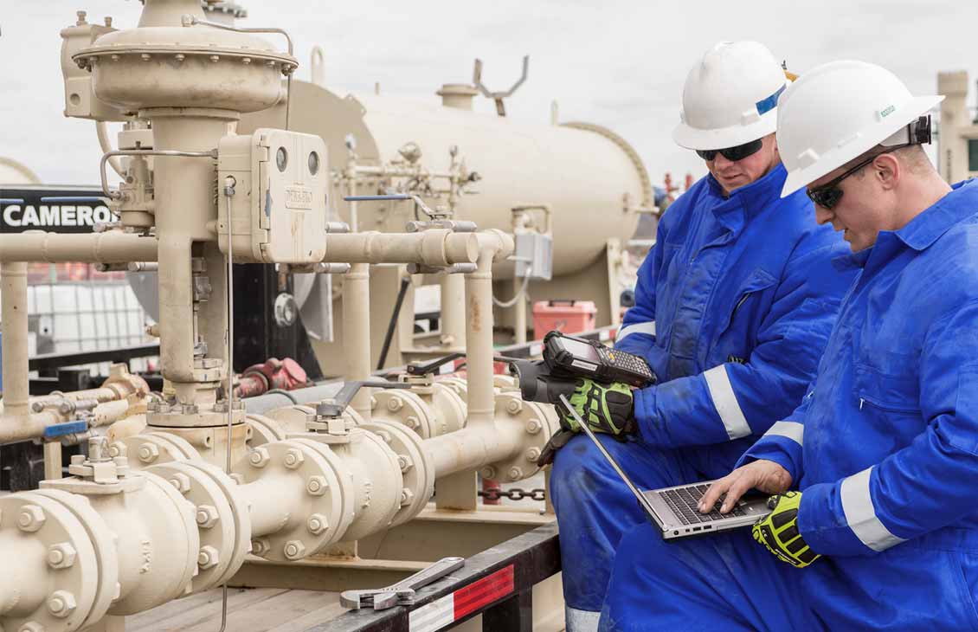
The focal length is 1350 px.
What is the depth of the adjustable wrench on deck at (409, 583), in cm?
297.1
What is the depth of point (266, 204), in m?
3.178
